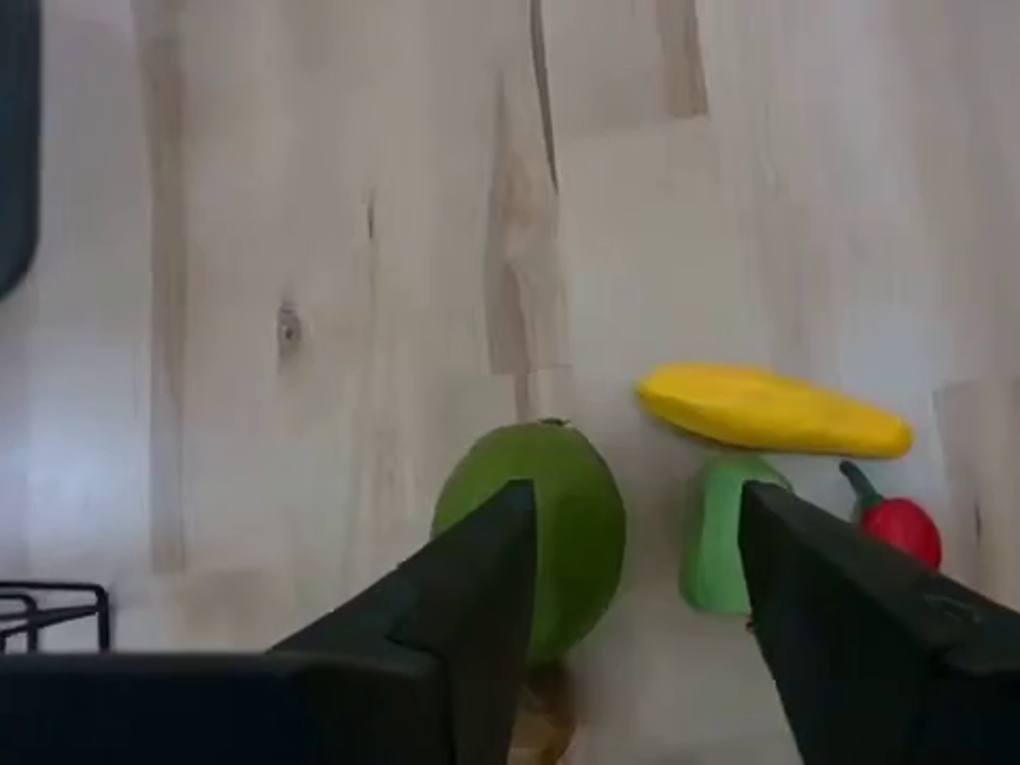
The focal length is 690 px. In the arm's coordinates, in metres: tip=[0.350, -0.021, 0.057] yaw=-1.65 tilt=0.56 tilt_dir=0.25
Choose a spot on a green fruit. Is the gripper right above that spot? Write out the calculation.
Green fruit: pixel (540, 453)
Where the gripper would land: (671, 509)
Offset right in the image ≈ -0.024 m
Offset up in the image ≈ 0.011 m
Image right, in the arm's axes = (cos(yaw), sin(yaw)) = (cos(-1.65), sin(-1.65)) = (-0.079, -0.997)
Image up, in the arm's axes = (-sin(yaw), cos(yaw)) = (0.997, -0.079)
Move = offset right · image right + offset up · image up = -0.024 · (-0.079, -0.997) + 0.011 · (0.997, -0.079) = (0.013, 0.023) m
New position = tip + move = (0.350, -0.021) + (0.013, 0.023) = (0.363, 0.002) m
Length of the move = √(0.013² + 0.023²) = 0.026 m
Lined up (within 0.02 m)? 0.026 ≥ 0.02, so no
